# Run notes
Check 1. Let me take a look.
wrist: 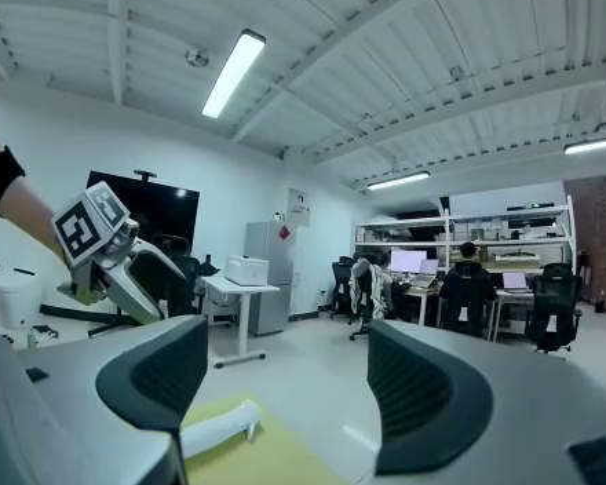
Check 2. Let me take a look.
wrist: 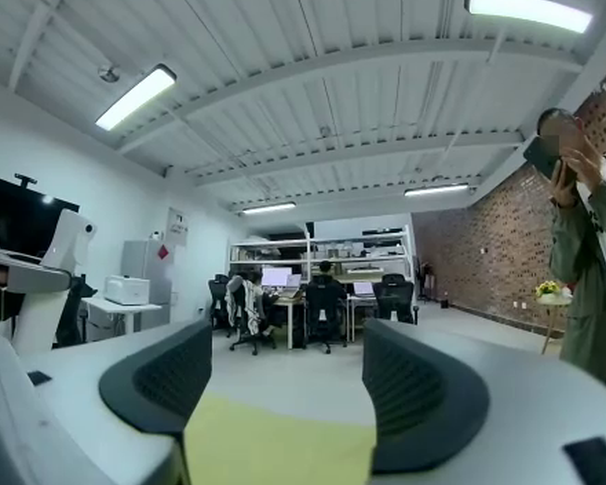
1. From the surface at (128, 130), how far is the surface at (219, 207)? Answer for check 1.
1.59 meters.
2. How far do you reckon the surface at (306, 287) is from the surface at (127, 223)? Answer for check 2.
2.71 meters.
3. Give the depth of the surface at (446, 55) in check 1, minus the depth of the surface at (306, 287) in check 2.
-1.74 meters.
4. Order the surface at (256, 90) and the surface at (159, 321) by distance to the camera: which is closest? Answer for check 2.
The surface at (256, 90).
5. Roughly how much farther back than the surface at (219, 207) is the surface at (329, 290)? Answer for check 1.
1.14 meters.
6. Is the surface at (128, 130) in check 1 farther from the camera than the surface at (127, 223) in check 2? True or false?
False.
